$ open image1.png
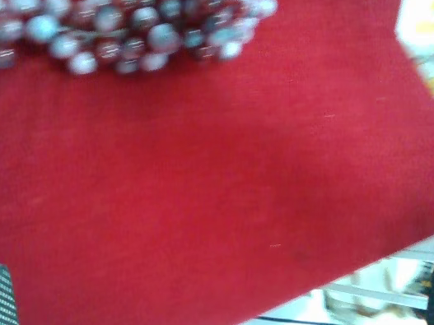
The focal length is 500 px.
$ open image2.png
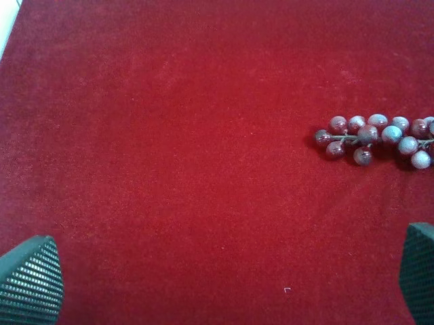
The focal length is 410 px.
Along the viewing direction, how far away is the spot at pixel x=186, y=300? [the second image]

As far as I can tell, the spot at pixel x=186, y=300 is 35.6 centimeters from the camera.

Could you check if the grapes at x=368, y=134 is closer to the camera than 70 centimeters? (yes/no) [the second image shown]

Yes

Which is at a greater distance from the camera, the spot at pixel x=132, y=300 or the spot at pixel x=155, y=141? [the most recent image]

Of the spot at pixel x=132, y=300 and the spot at pixel x=155, y=141, the camera is farther from the spot at pixel x=155, y=141.

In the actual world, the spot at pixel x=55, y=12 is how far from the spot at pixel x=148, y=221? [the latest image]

From the spot at pixel x=55, y=12 to the spot at pixel x=148, y=221 it is 35.0 centimeters.

